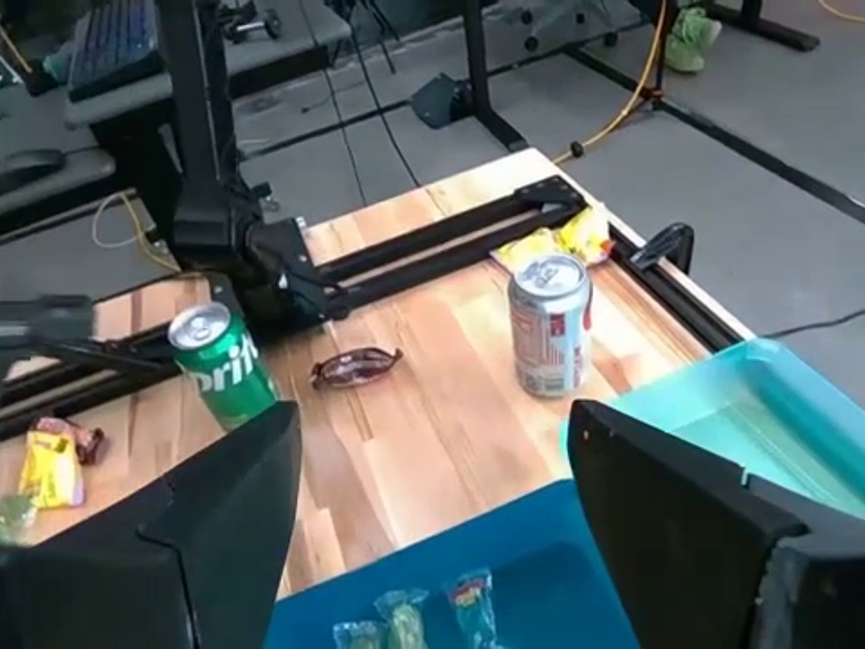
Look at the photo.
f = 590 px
Input: Of the blue bin near column 527, row 541 and the yellow packet near column 49, row 475, which is a longer way from the camera? Answer in a sentence.
Output: Of the blue bin near column 527, row 541 and the yellow packet near column 49, row 475, the more distant from the viewpoint is the yellow packet.
Input: What's the actual width across the silver can near column 550, row 287? I need it in centimetres. Round it. Answer in a sentence.
Output: The width across the silver can near column 550, row 287 works out to 6 centimetres.
Input: how far is it the blue bin near column 527, row 541 to the teal bin near column 746, row 404
I need it in centimetres. Round it. Answer in a sentence.
Output: Measured in 3D, the distance from the blue bin near column 527, row 541 to the teal bin near column 746, row 404 is 22 centimetres.
